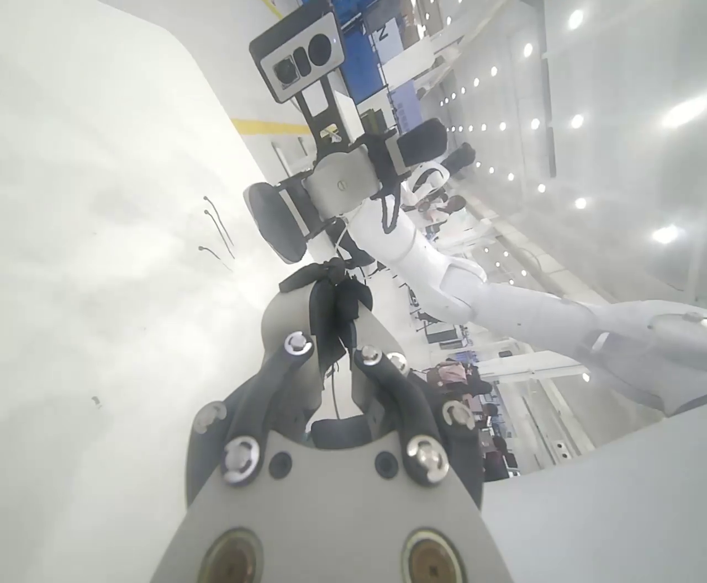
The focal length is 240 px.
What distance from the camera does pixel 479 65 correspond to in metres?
5.32

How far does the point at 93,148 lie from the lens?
0.940ft

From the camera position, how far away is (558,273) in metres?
4.67

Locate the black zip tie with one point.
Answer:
[298, 277]

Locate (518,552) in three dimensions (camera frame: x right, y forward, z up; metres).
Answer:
(0.159, 0.219, -0.234)

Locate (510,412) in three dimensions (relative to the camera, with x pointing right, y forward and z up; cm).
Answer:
(354.9, 512.4, -254.8)

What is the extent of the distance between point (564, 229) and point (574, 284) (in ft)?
3.40

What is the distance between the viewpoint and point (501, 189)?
5.74 metres

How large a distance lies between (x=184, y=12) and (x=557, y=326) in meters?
2.53

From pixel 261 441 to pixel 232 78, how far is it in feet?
8.20

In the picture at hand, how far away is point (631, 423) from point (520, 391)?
157.7 centimetres

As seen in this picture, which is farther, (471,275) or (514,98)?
(514,98)

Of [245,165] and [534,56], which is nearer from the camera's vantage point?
[245,165]

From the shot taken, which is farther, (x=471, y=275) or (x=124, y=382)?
(x=471, y=275)

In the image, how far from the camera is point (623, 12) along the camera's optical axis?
118.54 inches

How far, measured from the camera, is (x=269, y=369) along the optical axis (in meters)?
0.08

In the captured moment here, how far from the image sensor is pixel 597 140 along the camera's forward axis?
3.67 meters

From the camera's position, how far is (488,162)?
5.77 metres
